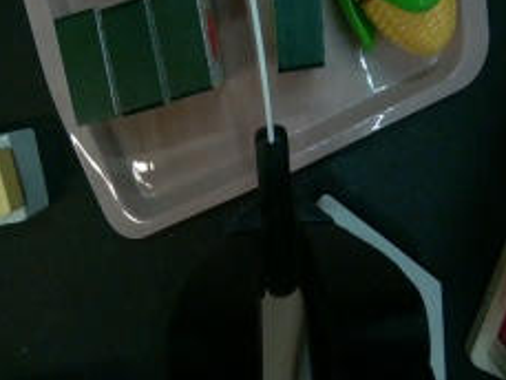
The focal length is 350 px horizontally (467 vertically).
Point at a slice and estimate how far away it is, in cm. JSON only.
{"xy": [299, 7], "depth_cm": 15.0}
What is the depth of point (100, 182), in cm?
19.4
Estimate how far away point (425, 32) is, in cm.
15.9
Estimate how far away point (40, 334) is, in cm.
22.0
